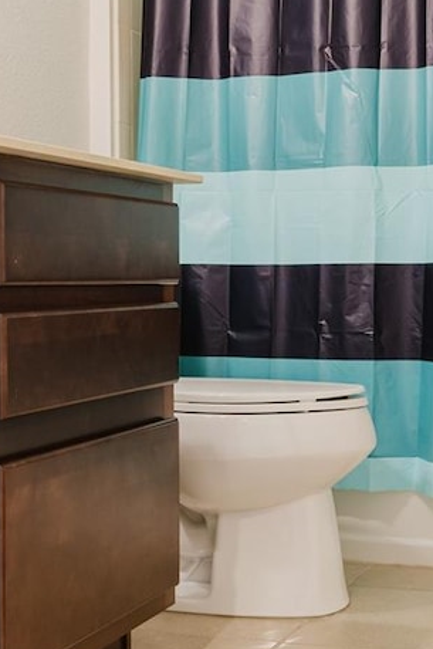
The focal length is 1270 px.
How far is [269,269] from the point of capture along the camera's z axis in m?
2.82

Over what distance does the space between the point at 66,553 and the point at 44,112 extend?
1.24 metres

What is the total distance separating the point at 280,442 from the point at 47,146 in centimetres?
91

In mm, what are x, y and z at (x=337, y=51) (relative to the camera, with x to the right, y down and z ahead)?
(263, -593, 2761)

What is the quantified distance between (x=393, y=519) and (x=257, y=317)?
1.83 ft

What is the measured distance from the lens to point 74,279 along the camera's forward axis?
5.52 ft

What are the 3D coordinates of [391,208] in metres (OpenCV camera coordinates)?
(0.38, -0.25, 2.74)

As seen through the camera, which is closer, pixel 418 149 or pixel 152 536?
pixel 152 536

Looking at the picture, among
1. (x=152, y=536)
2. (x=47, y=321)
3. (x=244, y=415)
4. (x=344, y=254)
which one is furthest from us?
(x=344, y=254)

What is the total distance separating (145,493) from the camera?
1913 mm

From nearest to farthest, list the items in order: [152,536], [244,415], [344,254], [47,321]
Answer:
1. [47,321]
2. [152,536]
3. [244,415]
4. [344,254]

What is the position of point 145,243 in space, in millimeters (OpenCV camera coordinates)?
(-106, -121, 1903)

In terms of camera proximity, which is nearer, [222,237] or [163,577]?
[163,577]

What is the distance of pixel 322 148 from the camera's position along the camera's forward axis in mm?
2774

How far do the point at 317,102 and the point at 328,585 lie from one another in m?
1.04

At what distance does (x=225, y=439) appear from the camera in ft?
7.67

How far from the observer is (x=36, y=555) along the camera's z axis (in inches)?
62.6

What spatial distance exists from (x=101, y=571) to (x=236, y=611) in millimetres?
721

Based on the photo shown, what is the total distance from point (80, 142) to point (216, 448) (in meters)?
0.86

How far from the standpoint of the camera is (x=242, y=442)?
91.7 inches

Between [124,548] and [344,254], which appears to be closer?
[124,548]

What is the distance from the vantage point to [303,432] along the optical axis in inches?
92.3

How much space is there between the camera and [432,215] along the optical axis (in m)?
2.70
